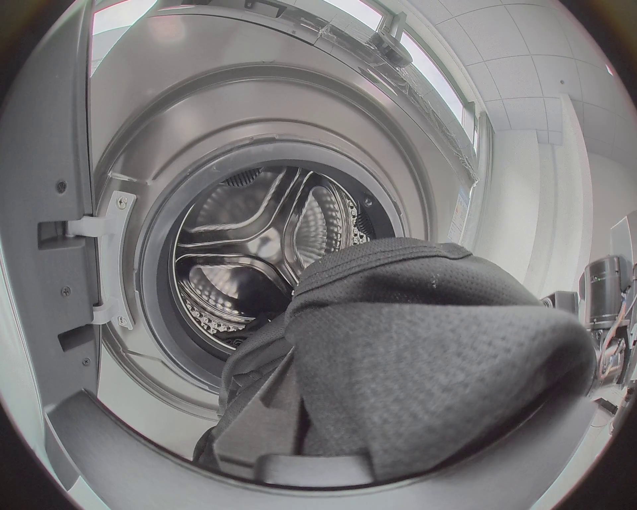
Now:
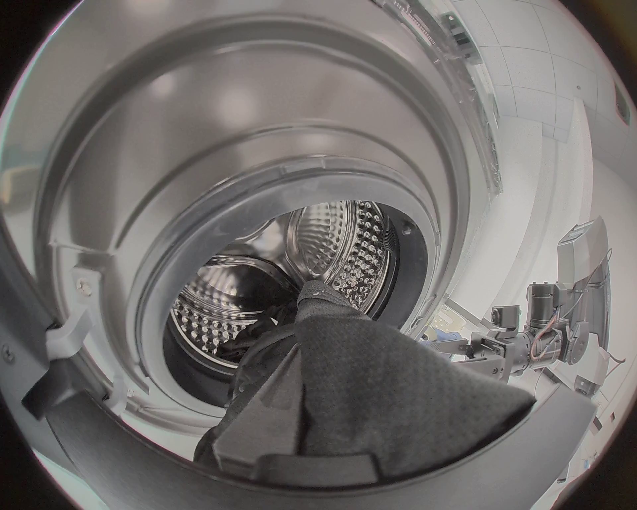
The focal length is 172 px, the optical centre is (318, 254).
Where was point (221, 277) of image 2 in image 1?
[225, 279]
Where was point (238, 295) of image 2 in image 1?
[240, 298]
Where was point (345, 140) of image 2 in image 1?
[293, 126]
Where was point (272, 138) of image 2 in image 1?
[248, 126]
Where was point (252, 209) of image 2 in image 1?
[234, 158]
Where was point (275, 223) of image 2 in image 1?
[273, 229]
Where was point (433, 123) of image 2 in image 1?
[366, 112]
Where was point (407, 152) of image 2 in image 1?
[345, 134]
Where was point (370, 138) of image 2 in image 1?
[312, 125]
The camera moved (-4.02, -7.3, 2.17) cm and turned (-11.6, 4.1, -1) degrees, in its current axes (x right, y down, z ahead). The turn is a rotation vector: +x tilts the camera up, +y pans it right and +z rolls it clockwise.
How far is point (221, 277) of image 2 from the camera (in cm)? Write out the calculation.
In image 1: (225, 279)
Lens distortion: too large to triangulate
Estimated depth ≈ 37.7 cm
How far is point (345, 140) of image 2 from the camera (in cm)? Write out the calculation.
In image 1: (293, 126)
Lens distortion: too large to triangulate
Estimated depth ≈ 7.7 cm
